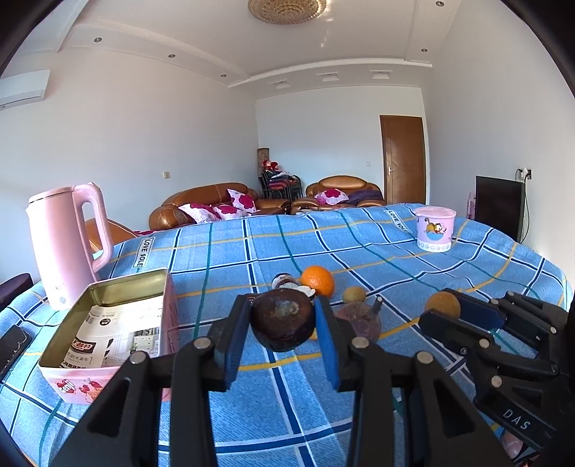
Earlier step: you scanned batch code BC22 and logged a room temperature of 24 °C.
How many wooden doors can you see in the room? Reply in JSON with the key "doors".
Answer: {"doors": 1}
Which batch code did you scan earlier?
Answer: The batch code you gave me to scan was BC22.
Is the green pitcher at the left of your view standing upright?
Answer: It's upright, but it's pink, not green.
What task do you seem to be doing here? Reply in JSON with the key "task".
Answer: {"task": "picking up round fruit from the table"}
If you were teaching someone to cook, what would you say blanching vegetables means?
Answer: Boiling them briefly, then cooling in ice water.
please estimate depth for the dark brown round fruit @ (x=282, y=320)
Give it in cm.
Answer: 10.8
